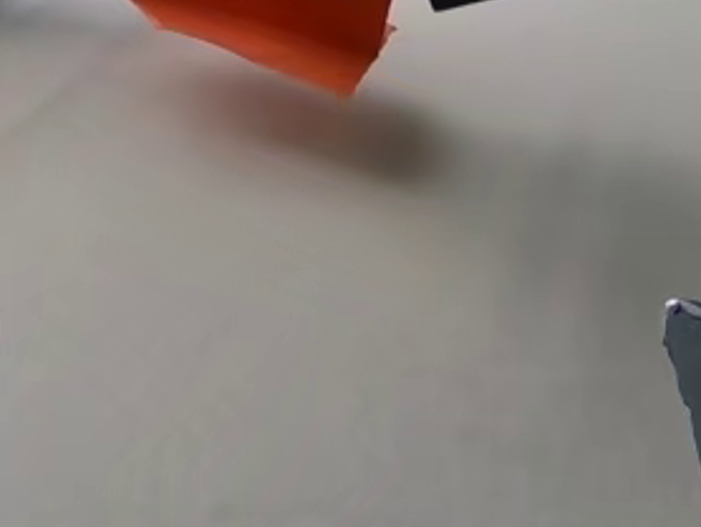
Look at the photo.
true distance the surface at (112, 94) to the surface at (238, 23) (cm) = 5.7
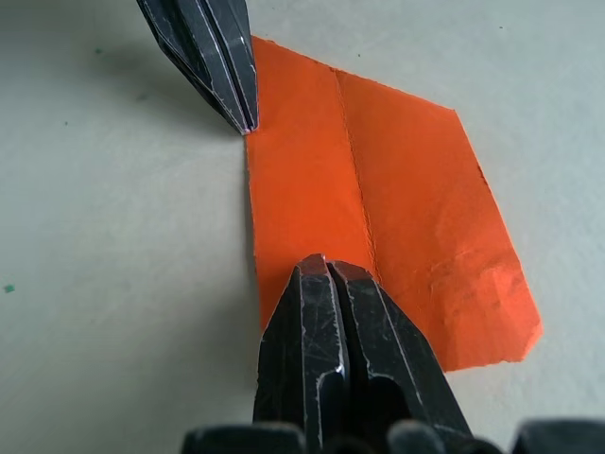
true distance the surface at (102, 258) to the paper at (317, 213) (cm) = 7.2
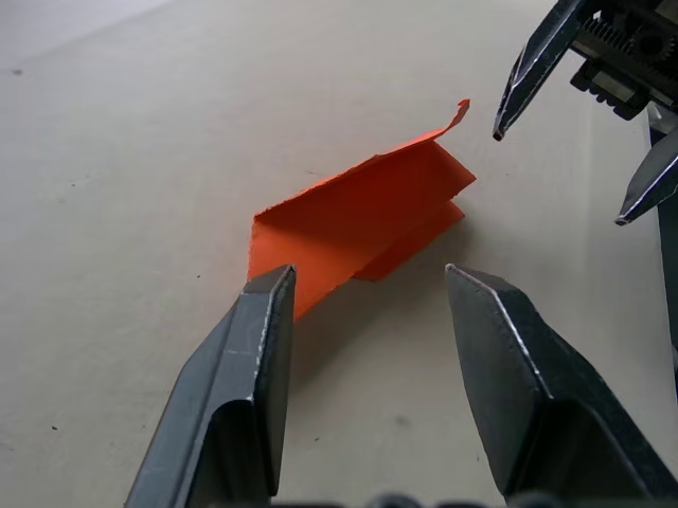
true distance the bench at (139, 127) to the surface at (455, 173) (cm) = 14.6
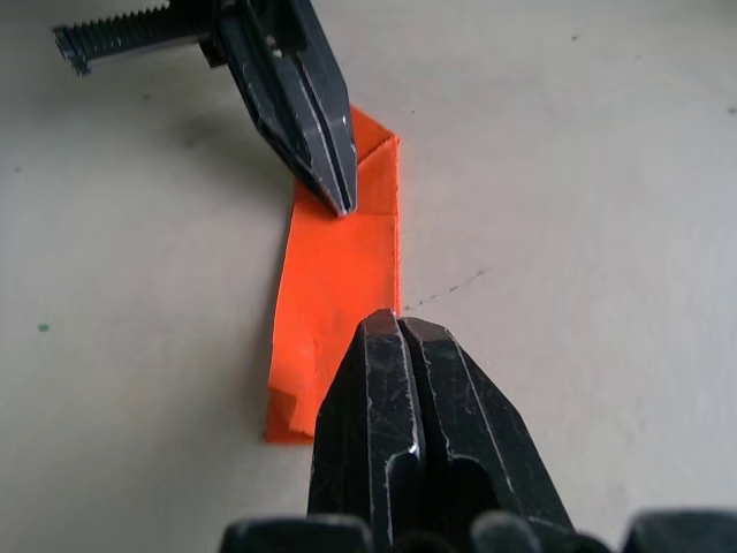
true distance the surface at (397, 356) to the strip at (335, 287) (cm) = 7.3
